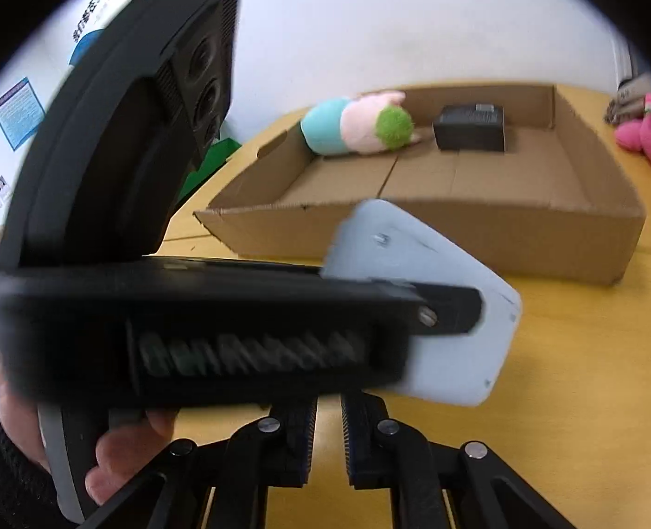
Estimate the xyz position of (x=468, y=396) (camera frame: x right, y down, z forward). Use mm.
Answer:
(67, 60, 110)

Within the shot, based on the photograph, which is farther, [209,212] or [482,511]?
[209,212]

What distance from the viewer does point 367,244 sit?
0.310ft

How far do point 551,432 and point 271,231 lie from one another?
11.44 inches

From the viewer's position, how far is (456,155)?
345 mm

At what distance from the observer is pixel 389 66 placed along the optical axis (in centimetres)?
78.1

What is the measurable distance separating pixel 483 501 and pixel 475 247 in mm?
181

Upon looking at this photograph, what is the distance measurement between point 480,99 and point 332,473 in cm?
51.9

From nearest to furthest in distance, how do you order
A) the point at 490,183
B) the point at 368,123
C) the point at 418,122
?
the point at 490,183, the point at 368,123, the point at 418,122

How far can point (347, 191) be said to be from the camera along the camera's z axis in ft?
1.22

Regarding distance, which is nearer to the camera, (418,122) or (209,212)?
(209,212)

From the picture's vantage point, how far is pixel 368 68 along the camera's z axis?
816mm

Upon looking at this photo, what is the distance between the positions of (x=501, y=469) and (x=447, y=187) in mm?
305

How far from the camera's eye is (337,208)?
0.22 m

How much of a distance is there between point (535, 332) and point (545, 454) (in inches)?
3.46

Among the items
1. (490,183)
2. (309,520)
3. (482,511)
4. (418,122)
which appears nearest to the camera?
(482,511)

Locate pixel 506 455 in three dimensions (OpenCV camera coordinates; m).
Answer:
(0.108, 0.109, 0.113)

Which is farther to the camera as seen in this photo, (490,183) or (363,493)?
(490,183)

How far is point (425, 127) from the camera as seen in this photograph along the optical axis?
1.463 feet

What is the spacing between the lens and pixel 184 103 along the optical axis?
0.07 meters

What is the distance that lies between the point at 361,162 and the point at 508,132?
0.817 ft

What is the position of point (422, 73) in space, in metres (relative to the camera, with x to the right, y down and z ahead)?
(0.316, -0.650, 0.755)

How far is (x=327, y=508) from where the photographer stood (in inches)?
5.12
